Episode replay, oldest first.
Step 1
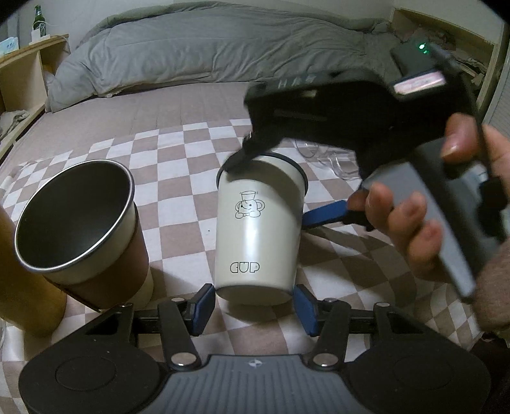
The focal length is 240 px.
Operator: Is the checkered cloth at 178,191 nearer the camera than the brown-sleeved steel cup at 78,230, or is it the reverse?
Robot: the brown-sleeved steel cup
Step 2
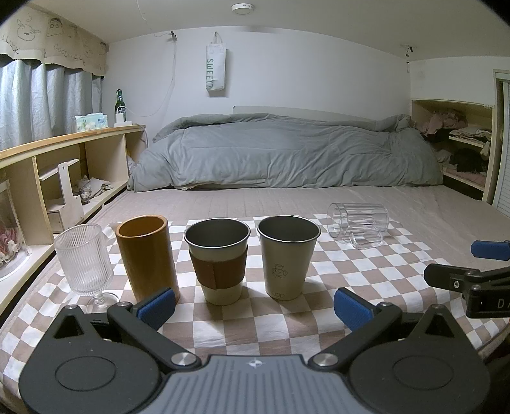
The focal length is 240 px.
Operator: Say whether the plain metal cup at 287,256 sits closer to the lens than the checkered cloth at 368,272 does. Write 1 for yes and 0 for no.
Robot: 1
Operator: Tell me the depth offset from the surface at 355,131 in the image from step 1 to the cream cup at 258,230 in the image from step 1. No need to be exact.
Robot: approximately 2 cm
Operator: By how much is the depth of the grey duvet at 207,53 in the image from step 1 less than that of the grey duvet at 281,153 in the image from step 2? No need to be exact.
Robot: 42 cm
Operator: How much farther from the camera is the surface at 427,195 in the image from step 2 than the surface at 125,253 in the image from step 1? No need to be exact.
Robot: 98 cm
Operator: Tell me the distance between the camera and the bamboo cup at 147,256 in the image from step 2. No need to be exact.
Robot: approximately 27 cm
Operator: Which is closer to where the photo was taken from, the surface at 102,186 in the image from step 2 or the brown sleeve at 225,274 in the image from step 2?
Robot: the brown sleeve at 225,274 in the image from step 2
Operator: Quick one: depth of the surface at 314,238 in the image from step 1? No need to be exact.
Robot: approximately 24 cm
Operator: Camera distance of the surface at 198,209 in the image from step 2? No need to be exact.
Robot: approximately 88 cm
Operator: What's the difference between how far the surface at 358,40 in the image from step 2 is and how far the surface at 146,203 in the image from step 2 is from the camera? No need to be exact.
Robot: approximately 38 cm
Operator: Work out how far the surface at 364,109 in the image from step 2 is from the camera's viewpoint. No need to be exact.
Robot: approximately 152 cm
